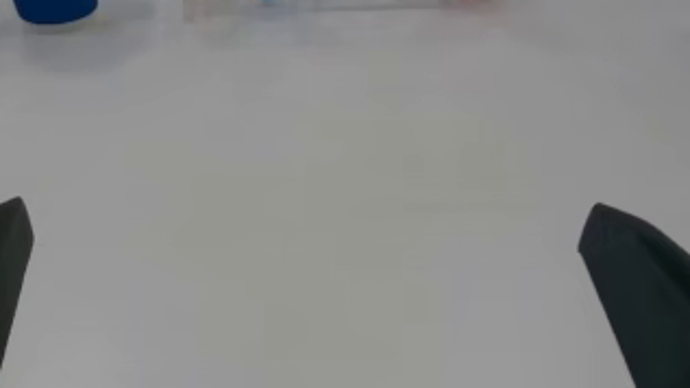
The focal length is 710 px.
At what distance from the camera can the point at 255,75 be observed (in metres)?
0.456

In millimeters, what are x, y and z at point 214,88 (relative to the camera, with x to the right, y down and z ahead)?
(-83, -66, 441)

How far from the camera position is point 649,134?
422mm

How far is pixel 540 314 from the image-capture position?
30.5 cm

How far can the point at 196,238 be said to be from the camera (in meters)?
0.329

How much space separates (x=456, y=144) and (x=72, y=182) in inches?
8.25

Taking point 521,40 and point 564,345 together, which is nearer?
point 564,345

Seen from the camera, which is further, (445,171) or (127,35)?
(127,35)

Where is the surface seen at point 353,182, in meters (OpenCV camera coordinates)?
(0.003, -0.006, 0.371)

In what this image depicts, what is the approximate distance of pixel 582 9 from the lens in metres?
0.554

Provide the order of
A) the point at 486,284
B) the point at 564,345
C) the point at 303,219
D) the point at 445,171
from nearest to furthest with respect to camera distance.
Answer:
1. the point at 564,345
2. the point at 486,284
3. the point at 303,219
4. the point at 445,171

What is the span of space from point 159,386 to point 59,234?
0.109m

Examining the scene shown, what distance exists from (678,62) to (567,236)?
21.2 cm

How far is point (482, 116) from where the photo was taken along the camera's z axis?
16.90 inches

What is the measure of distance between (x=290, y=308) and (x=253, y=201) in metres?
0.075

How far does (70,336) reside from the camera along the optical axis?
27.6 centimetres

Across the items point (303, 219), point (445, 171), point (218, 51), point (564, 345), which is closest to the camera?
point (564, 345)

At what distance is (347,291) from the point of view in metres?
0.309

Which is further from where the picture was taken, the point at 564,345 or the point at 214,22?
the point at 214,22

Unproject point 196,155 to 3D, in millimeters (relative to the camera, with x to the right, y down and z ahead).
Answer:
(-82, -21, 382)

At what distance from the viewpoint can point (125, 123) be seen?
40.4 centimetres

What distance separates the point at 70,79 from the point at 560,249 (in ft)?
1.016

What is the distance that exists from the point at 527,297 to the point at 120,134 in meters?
0.236
